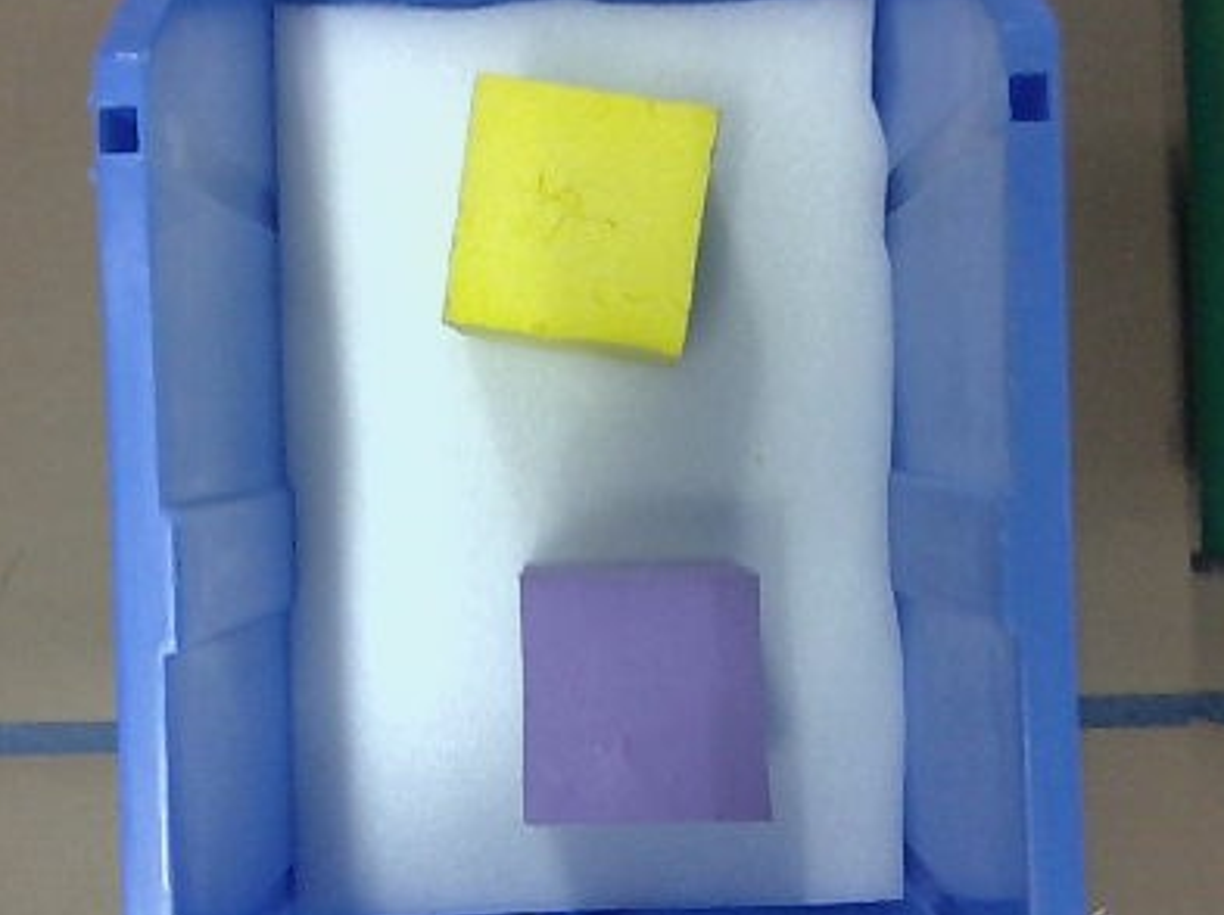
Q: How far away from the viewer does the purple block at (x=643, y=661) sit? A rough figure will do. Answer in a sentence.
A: It's 34 cm away.
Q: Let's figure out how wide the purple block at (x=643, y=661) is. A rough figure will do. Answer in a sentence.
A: I'd say 6 cm.
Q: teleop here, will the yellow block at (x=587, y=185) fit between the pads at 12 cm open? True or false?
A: True.
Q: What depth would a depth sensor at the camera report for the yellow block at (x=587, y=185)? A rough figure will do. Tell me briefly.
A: Around 35 cm.
